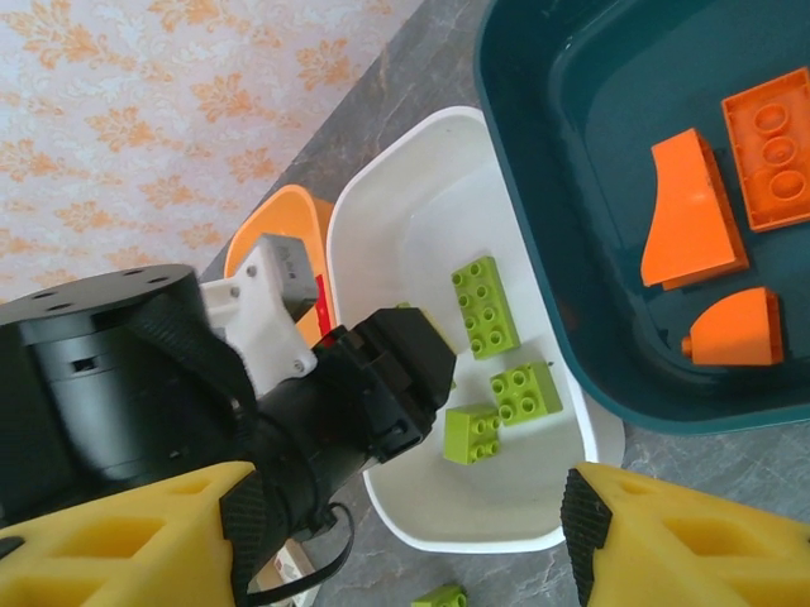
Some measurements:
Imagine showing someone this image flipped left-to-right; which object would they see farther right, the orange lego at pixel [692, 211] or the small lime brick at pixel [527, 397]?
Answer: The small lime brick.
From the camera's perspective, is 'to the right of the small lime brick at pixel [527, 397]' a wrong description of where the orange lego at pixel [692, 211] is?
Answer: No.
